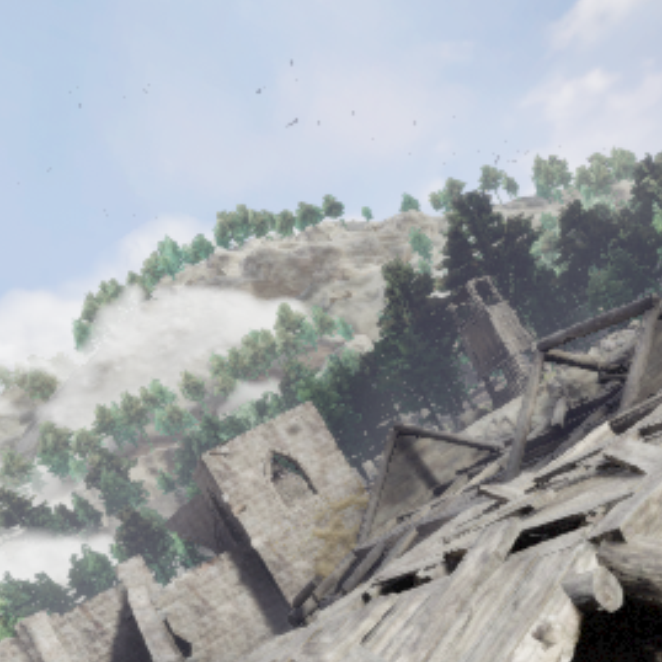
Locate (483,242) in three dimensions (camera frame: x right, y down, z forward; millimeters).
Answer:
(12477, -6809, 63652)

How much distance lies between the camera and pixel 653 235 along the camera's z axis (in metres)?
71.9

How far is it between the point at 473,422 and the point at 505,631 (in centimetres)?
5297

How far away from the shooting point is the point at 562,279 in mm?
69339

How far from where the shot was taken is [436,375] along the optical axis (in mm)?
70174

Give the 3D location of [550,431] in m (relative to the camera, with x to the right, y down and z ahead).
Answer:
(8.29, 3.82, 28.64)

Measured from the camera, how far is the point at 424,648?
5782mm

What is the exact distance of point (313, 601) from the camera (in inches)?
1202

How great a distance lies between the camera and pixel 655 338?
69.5ft

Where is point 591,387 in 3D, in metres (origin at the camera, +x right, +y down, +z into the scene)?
(16.43, 3.54, 47.52)

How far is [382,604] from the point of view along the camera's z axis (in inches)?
294

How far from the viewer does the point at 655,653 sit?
526 cm

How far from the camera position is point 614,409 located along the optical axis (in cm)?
2603

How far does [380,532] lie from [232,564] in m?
10.7
